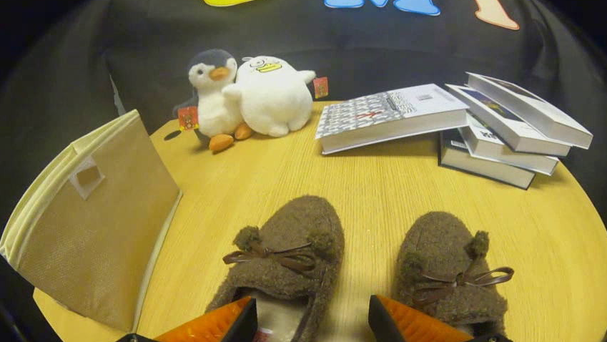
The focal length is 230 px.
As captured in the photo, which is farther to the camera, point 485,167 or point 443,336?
point 485,167

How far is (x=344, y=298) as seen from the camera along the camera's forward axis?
7.18 inches

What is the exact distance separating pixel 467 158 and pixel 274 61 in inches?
16.19

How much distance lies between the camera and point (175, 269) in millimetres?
232

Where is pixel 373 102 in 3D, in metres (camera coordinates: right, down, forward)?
(0.130, -0.154, 0.419)

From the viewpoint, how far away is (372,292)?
0.598ft

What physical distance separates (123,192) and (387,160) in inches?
14.33

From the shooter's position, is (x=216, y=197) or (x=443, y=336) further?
(x=216, y=197)

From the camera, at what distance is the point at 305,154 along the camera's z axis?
1.283 ft

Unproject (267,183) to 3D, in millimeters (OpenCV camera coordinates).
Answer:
(-54, 20, 346)

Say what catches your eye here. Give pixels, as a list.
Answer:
- box (94,230)

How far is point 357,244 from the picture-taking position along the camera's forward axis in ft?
0.76

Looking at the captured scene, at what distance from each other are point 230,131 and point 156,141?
35.1cm

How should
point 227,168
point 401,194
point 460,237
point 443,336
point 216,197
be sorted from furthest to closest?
point 227,168
point 216,197
point 401,194
point 460,237
point 443,336

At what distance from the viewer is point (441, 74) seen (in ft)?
1.96

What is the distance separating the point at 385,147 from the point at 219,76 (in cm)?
33.4

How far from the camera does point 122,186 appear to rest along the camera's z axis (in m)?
0.21

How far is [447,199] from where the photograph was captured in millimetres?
259
